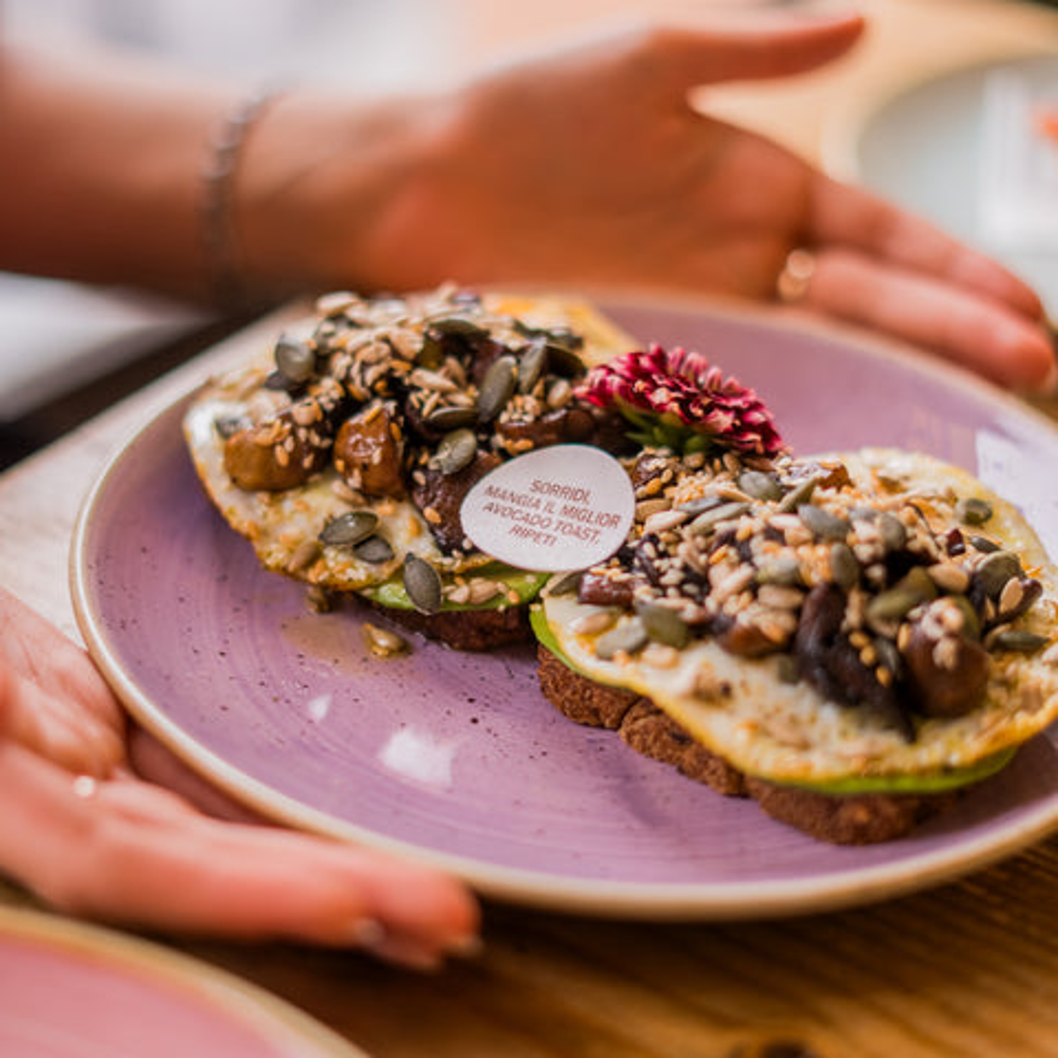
Before I go further, how long is the pumpkin seed located at (497, 389)?
I'd guess 0.6 inches.
closer to camera: the pumpkin seed located at (497, 389) or the silver bracelet?
I'd say the pumpkin seed.
will need to grip the pumpkin seed located at (497, 389), how wide is it
It's about 0.3 inches across.
Report the longest visible dimension of the pink flower.
1.6 inches or so.
dist the silver bracelet located at (223, 199) to the pumpkin seed located at (497, 389)?
I get 7.6 inches.
